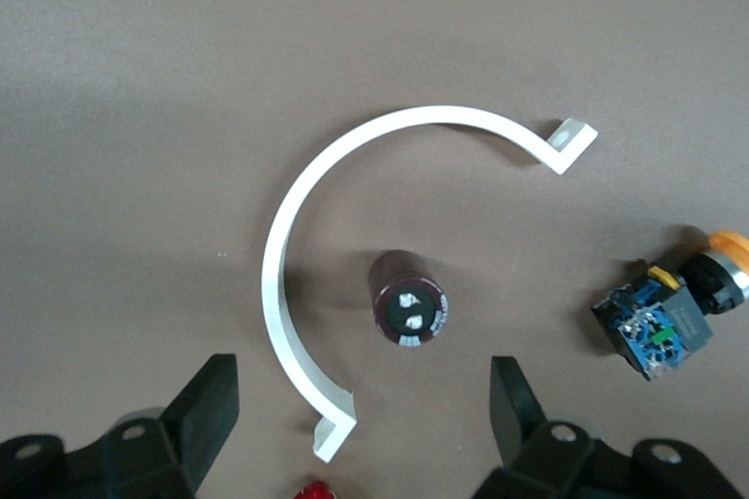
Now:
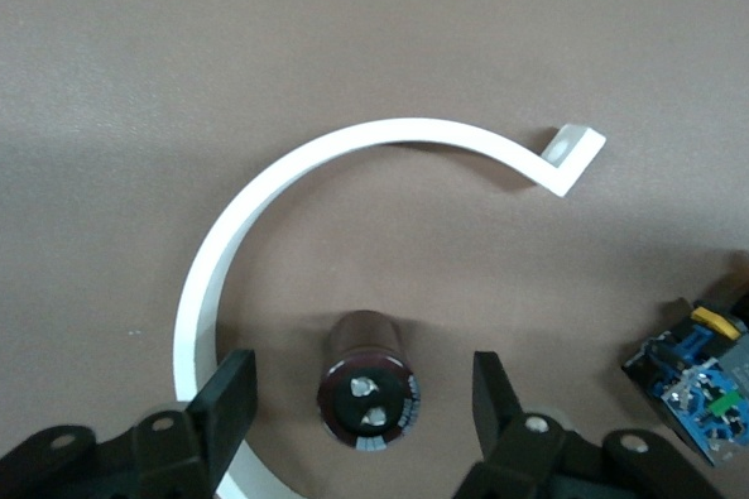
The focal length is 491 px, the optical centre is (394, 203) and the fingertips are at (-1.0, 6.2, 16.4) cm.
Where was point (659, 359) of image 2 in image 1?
[620, 302]
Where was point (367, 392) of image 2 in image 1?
[410, 304]
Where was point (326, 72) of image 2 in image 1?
[385, 62]
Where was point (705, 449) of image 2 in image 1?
[645, 368]
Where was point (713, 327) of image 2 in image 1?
[661, 281]
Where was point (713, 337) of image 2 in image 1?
[660, 288]
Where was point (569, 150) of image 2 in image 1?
[569, 139]
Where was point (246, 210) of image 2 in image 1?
[320, 170]
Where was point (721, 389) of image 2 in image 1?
[662, 325]
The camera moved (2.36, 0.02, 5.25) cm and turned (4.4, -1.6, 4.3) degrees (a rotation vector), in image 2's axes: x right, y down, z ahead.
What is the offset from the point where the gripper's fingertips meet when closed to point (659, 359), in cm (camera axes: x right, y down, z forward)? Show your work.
Same point in image 1: (620, 302)
Lens distortion: small
Without the rotation = (620, 302) rotated by (-4.4, 1.6, -4.3) degrees = (649, 325)
Shift in y = 325 - 359 = -34 px
Pixels from centre = 325 - 203 = 122 px
Depth = (focal length * move down - pixels from centre * move ahead) / shift = (491 * 0.02 - 122 * 5.25) / (-34) = (9.82 - 640.5) / (-34) = -630.68 / (-34) = 18.5 cm
Right of the camera = (x - centre x) * depth / focal length = (659 - 394) * 18.5 / 491 = 10.0 cm
Down from the camera = (y - centre y) * depth / focal length = (359 - 203) * 18.5 / 491 = 5.9 cm
Offset = (right, down, depth) - fingertips = (10.0, 5.9, 18.5) - (-1.0, 6.2, 16.4) = (11.0, -0.3, 2.1) cm
Would closing now pinch that exact spot? no
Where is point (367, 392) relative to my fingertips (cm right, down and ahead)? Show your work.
Same point in image 1: (410, 304)
Lens distortion: small
Without the rotation = (410, 304) rotated by (-4.4, 1.6, -4.3) degrees = (433, 342)
Shift in x = 433 - 367 = 66 px
Pixels from centre = 433 - 394 = 39 px
Depth = (focal length * move right - pixels from centre * move ahead) / shift = (491 * 2.36 - 39 * 5.25) / 66 = (1158.76 - 204.75) / 66 = 954.01 / 66 = 14.5 cm
Right of the camera = (x - centre x) * depth / focal length = (367 - 394) * 14.5 / 491 = -0.8 cm
Down from the camera = (y - centre y) * depth / focal length = (392 - 203) * 14.5 / 491 = 5.6 cm
Offset = (right, down, depth) - fingertips = (-0.8, 5.6, 14.5) - (-1.0, 6.2, 16.4) = (0.2, -0.6, -1.9) cm
Would closing now pinch that exact spot? yes
